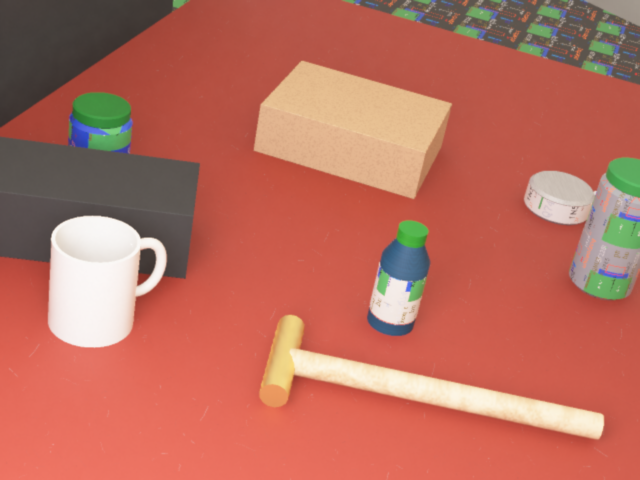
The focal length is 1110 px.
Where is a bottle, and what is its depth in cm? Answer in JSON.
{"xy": [400, 281], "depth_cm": 111.0}
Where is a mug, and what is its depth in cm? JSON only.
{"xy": [97, 289], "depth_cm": 101.6}
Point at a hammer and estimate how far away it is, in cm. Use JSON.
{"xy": [410, 387], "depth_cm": 104.8}
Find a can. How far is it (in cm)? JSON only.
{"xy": [559, 197], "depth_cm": 139.1}
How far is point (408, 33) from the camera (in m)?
1.876
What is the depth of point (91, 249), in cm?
108.3
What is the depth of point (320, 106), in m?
1.420
